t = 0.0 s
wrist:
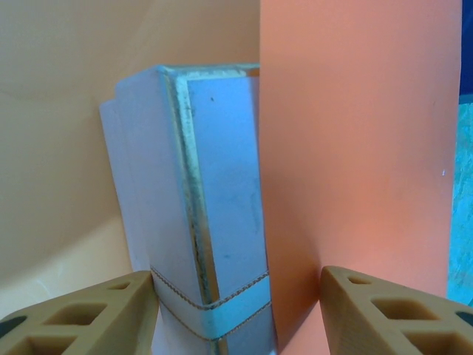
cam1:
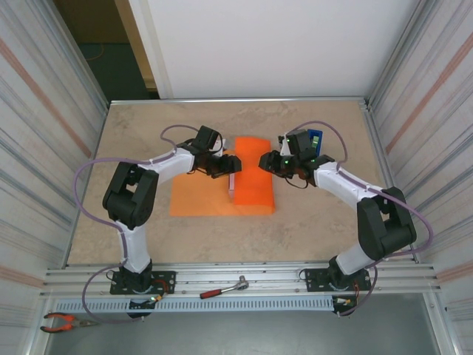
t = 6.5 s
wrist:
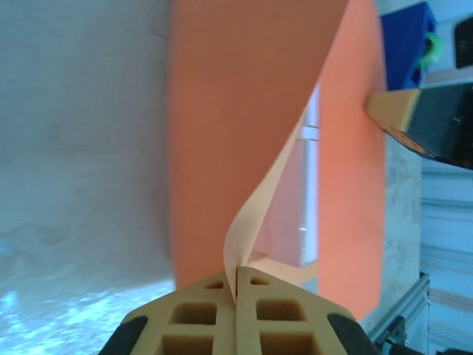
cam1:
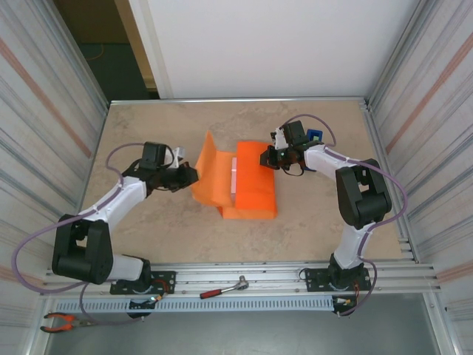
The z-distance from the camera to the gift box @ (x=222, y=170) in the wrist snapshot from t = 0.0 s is 6.2 centimeters.
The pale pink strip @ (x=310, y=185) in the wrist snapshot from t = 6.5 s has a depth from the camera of 19.9 centimeters.
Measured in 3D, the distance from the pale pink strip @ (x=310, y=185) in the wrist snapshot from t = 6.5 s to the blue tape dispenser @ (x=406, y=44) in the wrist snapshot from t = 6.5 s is 32.6 centimeters.
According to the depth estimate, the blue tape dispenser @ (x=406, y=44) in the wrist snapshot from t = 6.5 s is 39.2 centimeters from the camera.
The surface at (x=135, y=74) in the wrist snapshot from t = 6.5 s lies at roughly 18.3 centimeters from the camera.
